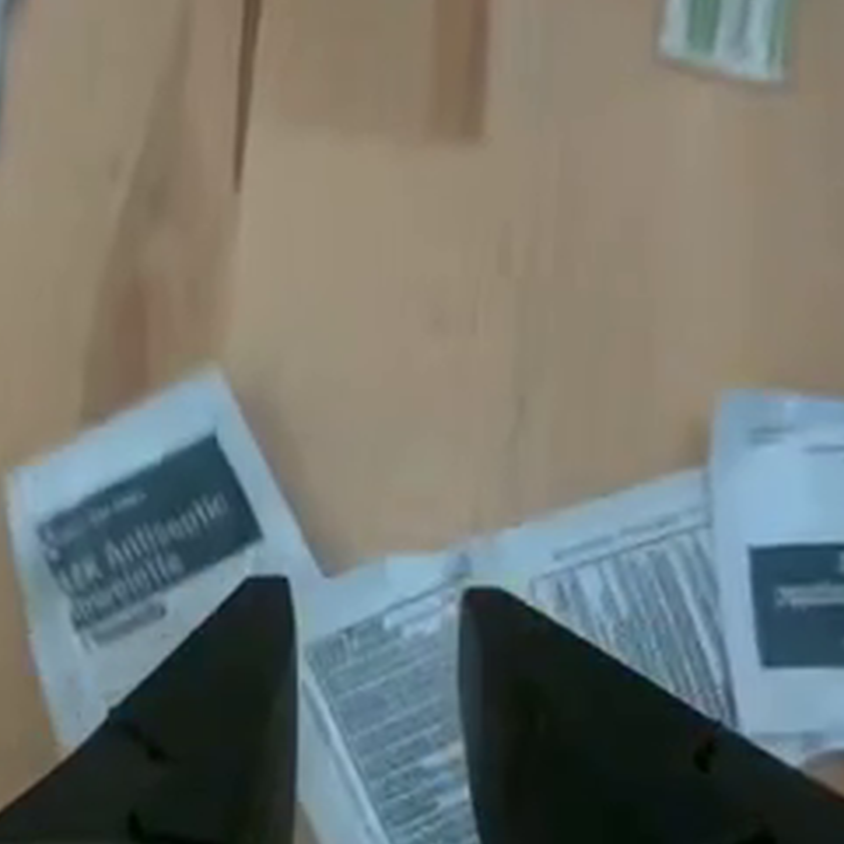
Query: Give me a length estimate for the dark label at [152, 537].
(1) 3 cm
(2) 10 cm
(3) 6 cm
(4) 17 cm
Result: (1)
